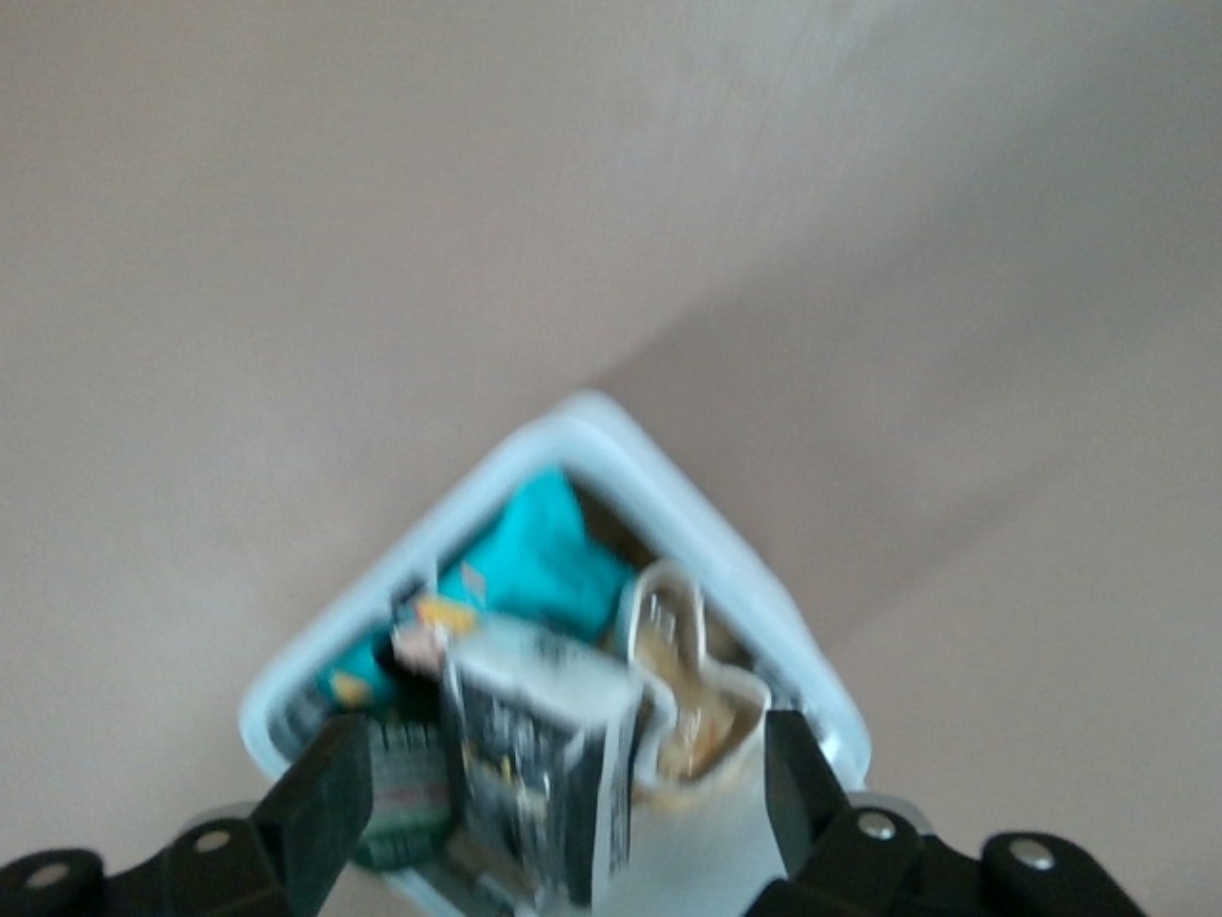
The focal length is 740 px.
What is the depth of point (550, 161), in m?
0.297
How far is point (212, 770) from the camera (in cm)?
36.8
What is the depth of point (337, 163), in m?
0.301
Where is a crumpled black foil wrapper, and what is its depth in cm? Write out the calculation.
Pixel: (526, 755)
Edge pixels: (522, 871), (551, 631)
Span in the image = sqrt((551 - 522)^2 + (871 - 631)^2) = 242 px
Real span ≈ 7.0 cm
Distance from the camera = focal length * real span / span in the image = 740 * 7.0 / 242 = 21.4 cm
